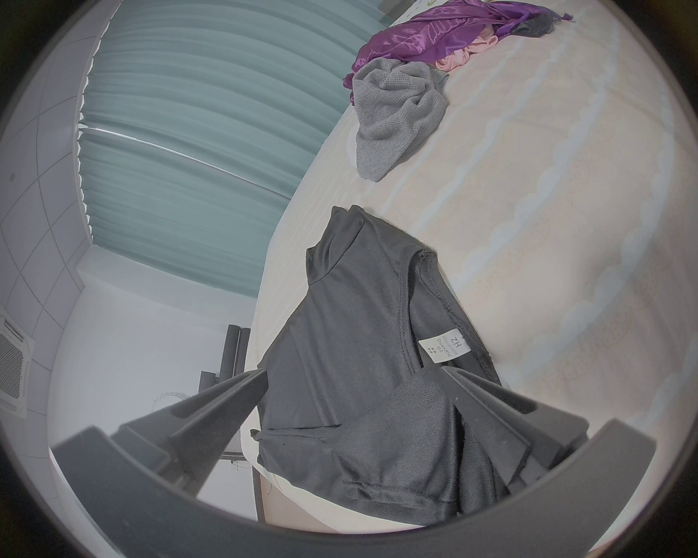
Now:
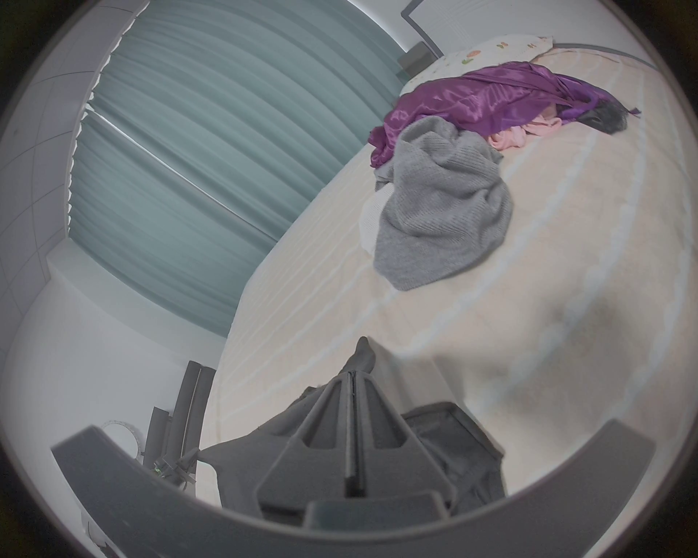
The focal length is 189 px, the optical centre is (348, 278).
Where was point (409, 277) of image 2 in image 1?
[377, 168]
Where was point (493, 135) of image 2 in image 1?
[440, 60]
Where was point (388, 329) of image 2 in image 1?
[368, 208]
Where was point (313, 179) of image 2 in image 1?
[315, 133]
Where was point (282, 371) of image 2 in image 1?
[303, 275]
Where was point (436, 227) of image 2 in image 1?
[383, 127]
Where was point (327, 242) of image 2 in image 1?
[330, 176]
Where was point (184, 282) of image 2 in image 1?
[213, 254]
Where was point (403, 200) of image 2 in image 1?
[363, 117]
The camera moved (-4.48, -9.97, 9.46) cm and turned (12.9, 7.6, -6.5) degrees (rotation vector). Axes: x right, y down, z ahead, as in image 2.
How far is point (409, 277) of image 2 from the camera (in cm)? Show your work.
Same point in image 1: (377, 168)
Lens distortion: too large to triangulate
Estimated depth ≈ 20.3 cm
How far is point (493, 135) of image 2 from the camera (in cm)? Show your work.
Same point in image 1: (440, 60)
Lens distortion: too large to triangulate
Estimated depth ≈ 19.1 cm
